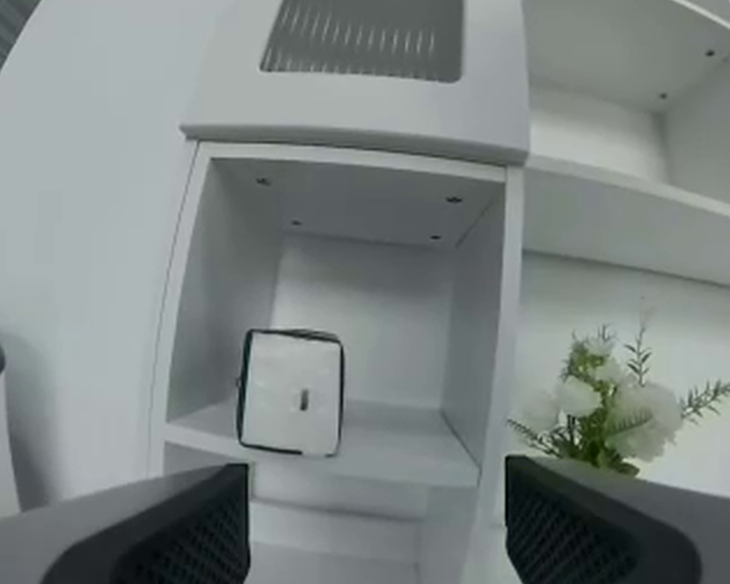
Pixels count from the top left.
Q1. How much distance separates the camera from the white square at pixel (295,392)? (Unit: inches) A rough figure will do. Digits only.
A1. 9

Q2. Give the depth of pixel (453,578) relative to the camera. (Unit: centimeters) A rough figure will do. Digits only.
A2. 25

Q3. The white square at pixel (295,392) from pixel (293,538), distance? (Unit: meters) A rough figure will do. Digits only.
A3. 0.36

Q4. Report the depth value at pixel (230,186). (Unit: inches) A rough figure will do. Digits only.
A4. 13

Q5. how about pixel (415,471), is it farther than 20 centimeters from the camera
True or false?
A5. True.

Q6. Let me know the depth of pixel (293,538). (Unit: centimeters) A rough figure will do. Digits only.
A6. 45

